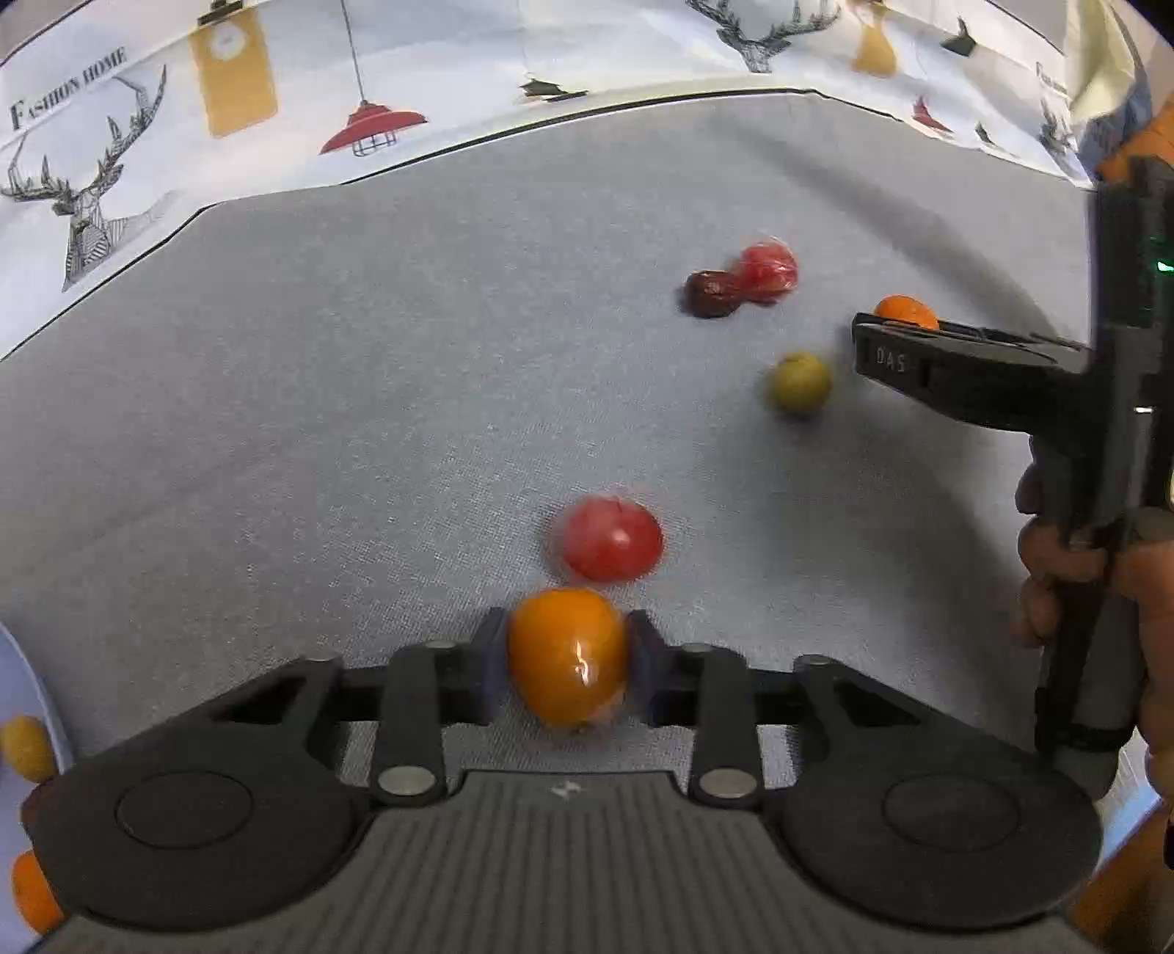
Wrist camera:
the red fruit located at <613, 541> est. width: 3.1cm
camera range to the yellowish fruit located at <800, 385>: 19.9cm
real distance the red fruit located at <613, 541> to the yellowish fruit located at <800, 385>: 10.5cm
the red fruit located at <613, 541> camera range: 15.7cm
